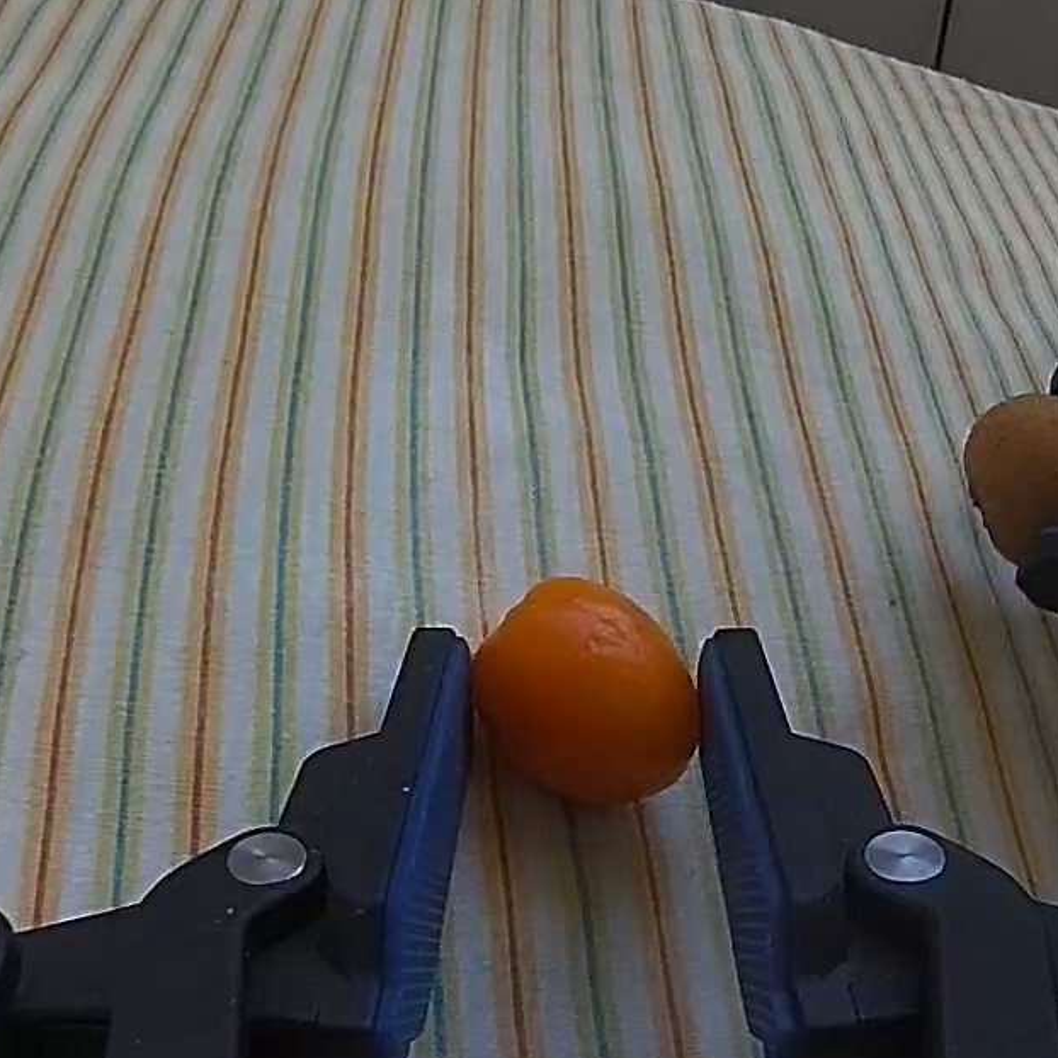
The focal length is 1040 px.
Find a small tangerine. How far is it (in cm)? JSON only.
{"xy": [589, 708], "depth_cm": 11.1}
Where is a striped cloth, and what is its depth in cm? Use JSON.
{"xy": [14, 364], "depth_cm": 13.8}
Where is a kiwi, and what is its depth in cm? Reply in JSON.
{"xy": [1045, 470], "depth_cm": 13.9}
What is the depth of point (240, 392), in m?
0.146
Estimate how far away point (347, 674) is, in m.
0.123
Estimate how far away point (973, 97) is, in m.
0.269
